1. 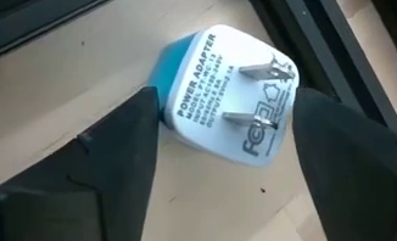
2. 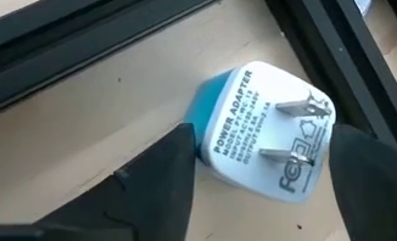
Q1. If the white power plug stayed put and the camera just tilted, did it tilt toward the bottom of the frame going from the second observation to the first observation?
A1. yes

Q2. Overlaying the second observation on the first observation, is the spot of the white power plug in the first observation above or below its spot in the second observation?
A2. above

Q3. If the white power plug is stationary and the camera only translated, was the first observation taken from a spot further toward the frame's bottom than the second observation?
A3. yes

